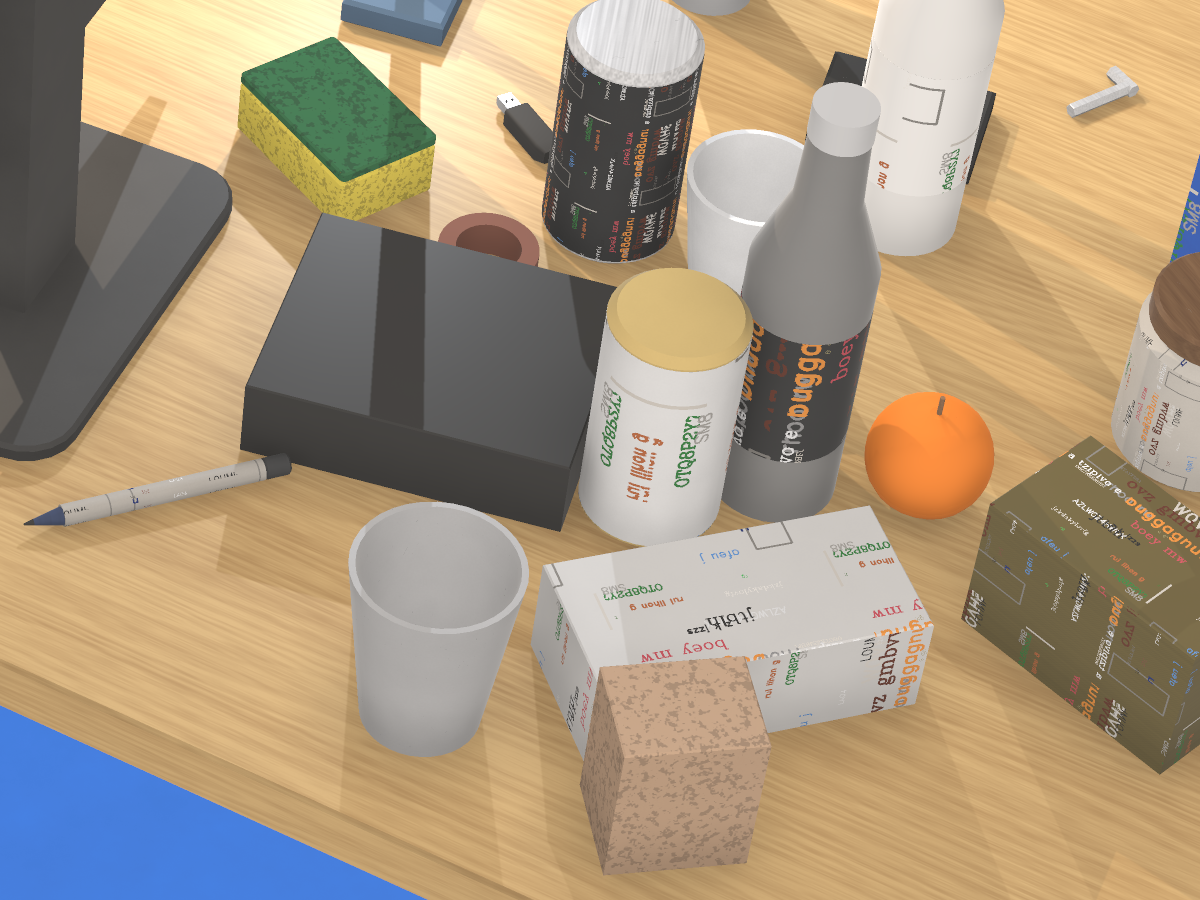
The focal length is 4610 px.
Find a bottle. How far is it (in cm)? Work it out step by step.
Location: (808, 318)
Opposite edges: (742, 289), (872, 314)
Size in pixels = sqrt((872 - 742)^2 + (314 - 289)^2) = 132 px
True size: about 5.9 cm
Distance from the camera = focal length * true size / size in pixels = 4610 * 5.9 / 132 = 206.1 cm
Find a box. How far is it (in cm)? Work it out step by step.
Location: (431, 372)
Opposite edges: (271, 329), (590, 409)
Size in pixels = sqrt((590 - 271)^2 + (409 - 329)^2) = 329 px
True size: about 15.3 cm
Distance from the camera = focal length * true size / size in pixels = 4610 * 15.3 / 329 = 214.4 cm
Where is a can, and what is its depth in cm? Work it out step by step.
Location: (664, 406)
Opposite edges: (642, 546), (688, 269)
Size in pixels = sqrt((688 - 642)^2 + (546 - 269)^2) = 281 px
True size: about 13.3 cm
Distance from the camera = focal length * true size / size in pixels = 4610 * 13.3 / 281 = 218.2 cm
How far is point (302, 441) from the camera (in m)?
2.118
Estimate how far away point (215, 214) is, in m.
2.229
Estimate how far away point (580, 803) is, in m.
2.005
